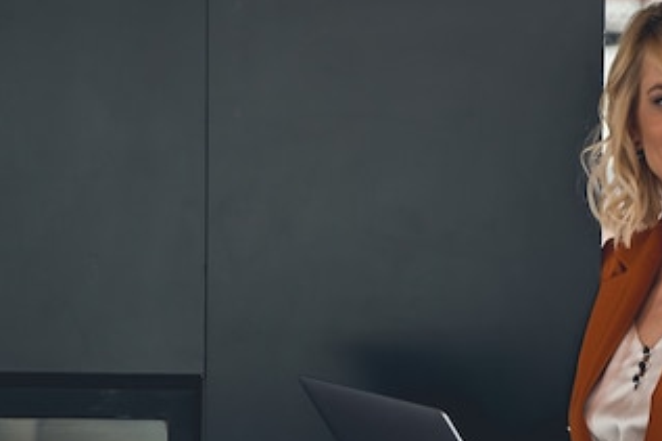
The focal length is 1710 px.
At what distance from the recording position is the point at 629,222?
2.23 meters

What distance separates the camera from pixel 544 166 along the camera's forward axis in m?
2.54

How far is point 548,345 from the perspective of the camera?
2.53m

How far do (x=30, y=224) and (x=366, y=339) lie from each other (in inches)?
20.9

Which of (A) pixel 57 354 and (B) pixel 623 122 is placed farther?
(A) pixel 57 354

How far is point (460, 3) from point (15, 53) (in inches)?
26.1

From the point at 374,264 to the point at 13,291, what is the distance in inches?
21.3

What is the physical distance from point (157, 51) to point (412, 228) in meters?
0.46

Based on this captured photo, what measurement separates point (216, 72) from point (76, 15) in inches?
8.8

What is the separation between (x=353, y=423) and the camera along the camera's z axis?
2.13 metres

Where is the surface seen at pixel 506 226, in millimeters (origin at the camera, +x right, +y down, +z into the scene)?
(261, 9, 2546)

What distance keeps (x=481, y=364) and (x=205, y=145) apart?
523 millimetres

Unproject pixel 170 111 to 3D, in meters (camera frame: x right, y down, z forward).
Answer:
(-0.24, -0.16, 2.56)

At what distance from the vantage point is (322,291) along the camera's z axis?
256 cm

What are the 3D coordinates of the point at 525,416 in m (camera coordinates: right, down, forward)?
(0.29, 0.29, 2.52)

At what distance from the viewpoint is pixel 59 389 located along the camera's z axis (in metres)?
2.59

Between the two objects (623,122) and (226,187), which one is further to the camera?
(226,187)

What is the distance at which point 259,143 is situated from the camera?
2555mm

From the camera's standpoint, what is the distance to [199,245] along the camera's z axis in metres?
2.57

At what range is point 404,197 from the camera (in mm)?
2556
